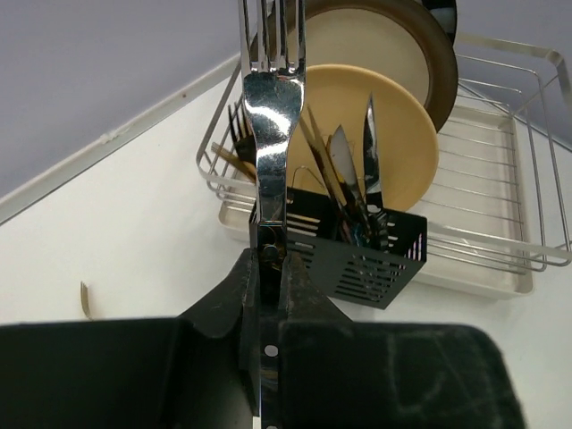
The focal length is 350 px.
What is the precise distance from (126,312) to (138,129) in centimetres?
29.3

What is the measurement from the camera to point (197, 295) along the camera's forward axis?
1.383 ft

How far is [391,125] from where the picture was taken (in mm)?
330

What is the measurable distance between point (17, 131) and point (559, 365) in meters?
0.72

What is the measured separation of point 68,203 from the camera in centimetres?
47.0

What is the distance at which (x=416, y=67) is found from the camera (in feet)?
1.15

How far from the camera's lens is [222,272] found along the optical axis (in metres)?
0.44

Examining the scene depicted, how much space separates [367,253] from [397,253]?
0.270 feet

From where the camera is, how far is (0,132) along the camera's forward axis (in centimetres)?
42.7

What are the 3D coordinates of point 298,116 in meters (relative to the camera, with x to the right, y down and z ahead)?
(0.004, -0.039, 0.132)

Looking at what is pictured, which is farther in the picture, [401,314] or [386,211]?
[401,314]

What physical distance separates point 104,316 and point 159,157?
0.767 feet

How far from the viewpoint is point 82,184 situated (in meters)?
0.48

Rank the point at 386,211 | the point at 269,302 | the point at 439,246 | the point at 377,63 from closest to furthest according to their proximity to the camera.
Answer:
the point at 269,302
the point at 386,211
the point at 377,63
the point at 439,246

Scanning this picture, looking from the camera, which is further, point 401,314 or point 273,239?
point 401,314

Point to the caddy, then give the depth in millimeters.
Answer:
(375, 255), 299 millimeters

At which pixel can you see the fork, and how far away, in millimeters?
[271, 134], 133 millimeters

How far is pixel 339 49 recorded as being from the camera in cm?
35.8

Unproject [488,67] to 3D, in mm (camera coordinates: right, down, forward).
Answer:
(358, -272, 620)
